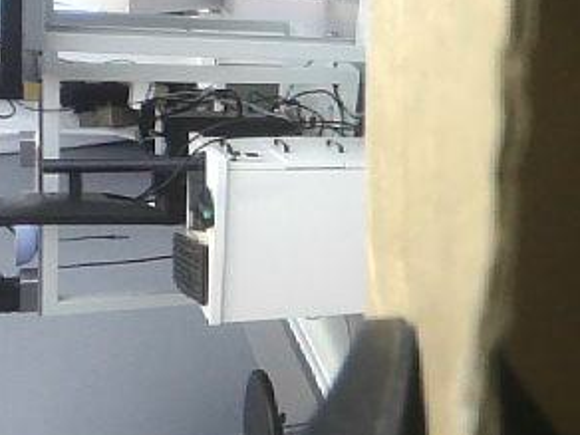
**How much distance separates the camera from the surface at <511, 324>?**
0.10 meters

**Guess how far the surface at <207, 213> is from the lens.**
2.63 meters

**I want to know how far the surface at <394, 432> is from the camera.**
0.09 meters

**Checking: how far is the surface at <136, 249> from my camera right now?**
3.24 meters

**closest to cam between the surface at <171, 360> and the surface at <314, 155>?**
the surface at <314, 155>

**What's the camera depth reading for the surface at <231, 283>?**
2.62 meters

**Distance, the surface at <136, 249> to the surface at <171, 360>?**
0.50 meters

